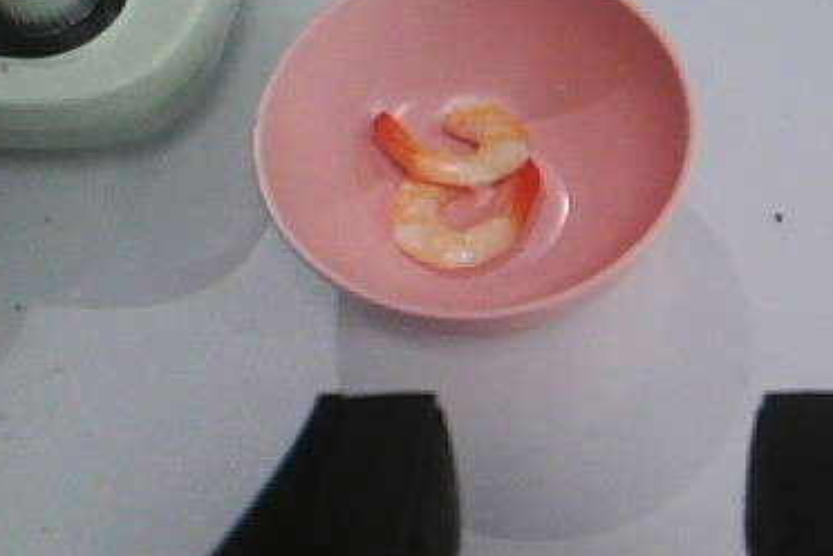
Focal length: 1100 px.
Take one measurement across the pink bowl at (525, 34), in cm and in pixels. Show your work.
Actual size ≈ 13.2 cm
Edge pixels: (256, 137), (690, 137)
Size in pixels = 690 - 256 = 434 px
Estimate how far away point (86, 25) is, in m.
0.35
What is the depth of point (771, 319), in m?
0.37
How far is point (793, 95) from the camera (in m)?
0.42
